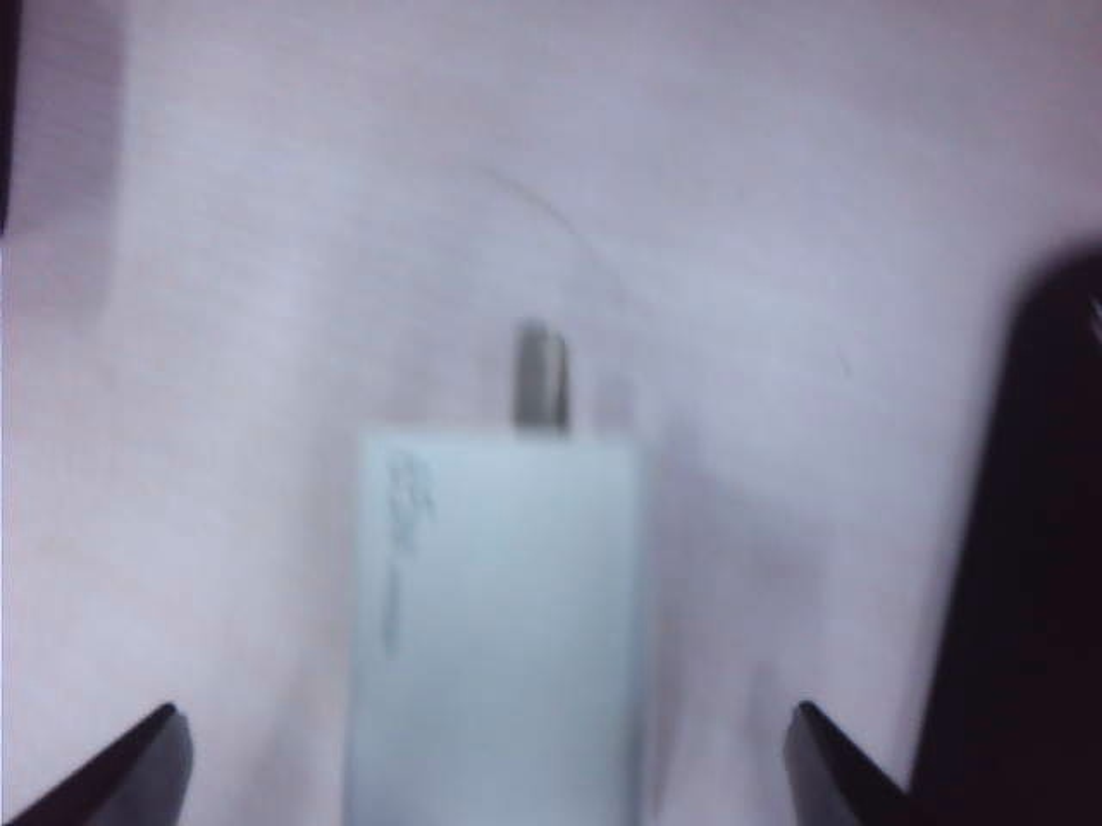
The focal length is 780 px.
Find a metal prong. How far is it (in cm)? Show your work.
Location: (543, 377)
Endpoints: (515, 377), (569, 377)
Size in pixels = 569 − 515 = 54 px
Physical size ≈ 1.0 cm
Depth = focal length × physical size ÷ size in pixels = 780 × 1.0 ÷ 54 = 14.4 cm
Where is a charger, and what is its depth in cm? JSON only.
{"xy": [501, 622], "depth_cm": 10.6}
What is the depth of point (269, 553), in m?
0.15
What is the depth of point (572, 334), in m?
0.14
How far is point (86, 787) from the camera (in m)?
0.08
